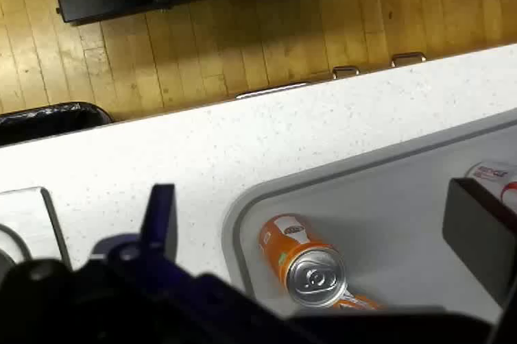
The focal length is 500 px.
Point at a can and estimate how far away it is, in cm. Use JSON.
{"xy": [302, 258], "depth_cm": 40.9}
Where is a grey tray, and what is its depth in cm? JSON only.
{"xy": [369, 197], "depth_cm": 52.1}
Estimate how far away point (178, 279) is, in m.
0.098
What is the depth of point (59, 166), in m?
0.481
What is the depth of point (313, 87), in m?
0.501
